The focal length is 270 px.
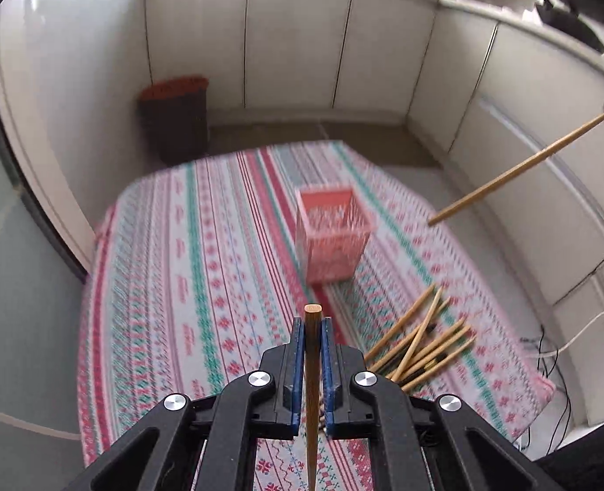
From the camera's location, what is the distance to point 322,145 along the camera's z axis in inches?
21.58

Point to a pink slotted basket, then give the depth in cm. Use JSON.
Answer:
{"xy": [335, 237], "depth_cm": 28.1}

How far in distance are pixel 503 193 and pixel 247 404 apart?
96.1 centimetres

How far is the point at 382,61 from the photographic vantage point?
3.147ft

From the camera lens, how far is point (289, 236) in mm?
399

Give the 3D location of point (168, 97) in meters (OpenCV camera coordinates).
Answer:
(-0.428, -0.474, 0.696)

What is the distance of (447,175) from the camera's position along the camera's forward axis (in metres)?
1.02

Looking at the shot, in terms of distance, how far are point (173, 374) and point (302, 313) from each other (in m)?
0.17

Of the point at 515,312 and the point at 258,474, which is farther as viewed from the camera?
the point at 515,312

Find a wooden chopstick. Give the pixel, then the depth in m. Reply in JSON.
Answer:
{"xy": [313, 395], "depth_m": 0.118}

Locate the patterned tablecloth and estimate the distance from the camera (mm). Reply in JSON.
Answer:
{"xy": [209, 281], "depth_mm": 339}

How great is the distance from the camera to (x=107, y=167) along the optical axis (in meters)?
0.58

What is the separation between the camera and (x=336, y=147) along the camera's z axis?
1.824 feet

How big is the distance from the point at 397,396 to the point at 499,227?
942 mm

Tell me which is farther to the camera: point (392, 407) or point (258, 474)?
point (258, 474)

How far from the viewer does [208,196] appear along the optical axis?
0.44 meters

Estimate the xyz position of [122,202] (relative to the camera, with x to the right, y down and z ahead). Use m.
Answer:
(-0.338, -0.085, 0.425)

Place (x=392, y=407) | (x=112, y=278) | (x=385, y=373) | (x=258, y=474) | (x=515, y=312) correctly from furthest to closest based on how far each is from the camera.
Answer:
(x=515, y=312), (x=112, y=278), (x=385, y=373), (x=258, y=474), (x=392, y=407)

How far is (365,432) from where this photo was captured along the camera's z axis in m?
0.06

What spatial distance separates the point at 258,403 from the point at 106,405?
296mm
